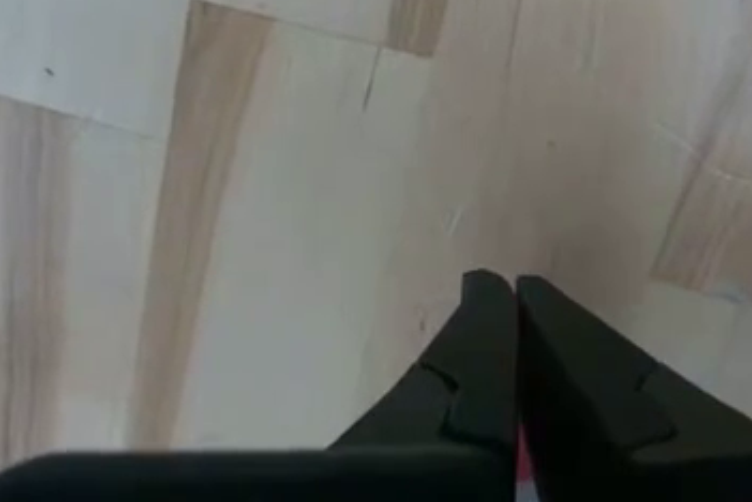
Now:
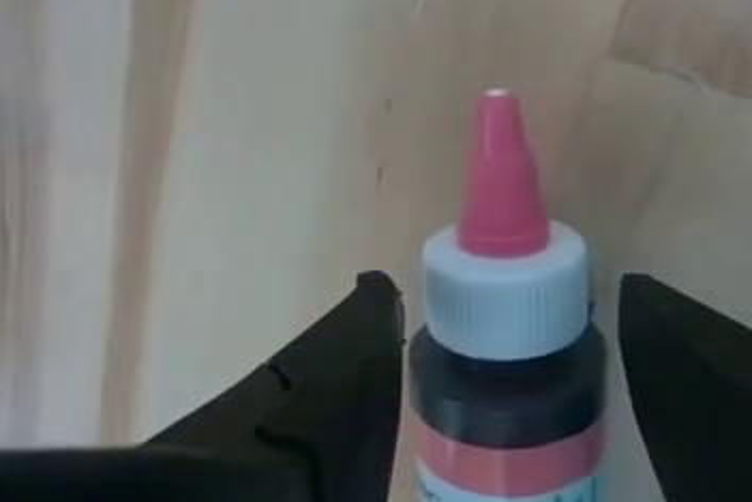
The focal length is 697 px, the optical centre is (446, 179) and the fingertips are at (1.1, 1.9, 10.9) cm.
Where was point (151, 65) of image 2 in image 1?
[171, 282]
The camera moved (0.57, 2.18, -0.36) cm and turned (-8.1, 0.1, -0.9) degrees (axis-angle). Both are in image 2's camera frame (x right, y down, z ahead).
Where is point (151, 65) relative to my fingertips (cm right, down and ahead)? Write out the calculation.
Match in image 1: (171, 282)
Lens distortion: small
Without the rotation = (171, 282) rotated by (8.1, -0.1, 0.9) degrees = (172, 178)
Disparity in y = 178 - 65 = 113 px
Pixels from centre = 178 - 179 = -1 px
Depth = (focal length * move down - pixels from centre * move ahead) / disparity = (697 * 2.18 - (-1) * (-0.36)) / 113 = (1519.46 - 0.36) / 113 = 1519.1 / 113 = 13.4 cm
Right of the camera = (x - centre x) * depth / focal length = (151 - 446) * 13.4 / 697 = -5.7 cm
Down from the camera = (y - centre y) * depth / focal length = (65 - 179) * 13.4 / 697 = -2.2 cm
From the fingertips = (right, down, depth) - fingertips = (-5.7, -2.2, 13.4) - (1.1, 1.9, 10.9) = (-6.8, -4.1, 2.5) cm
Between the fingers? no
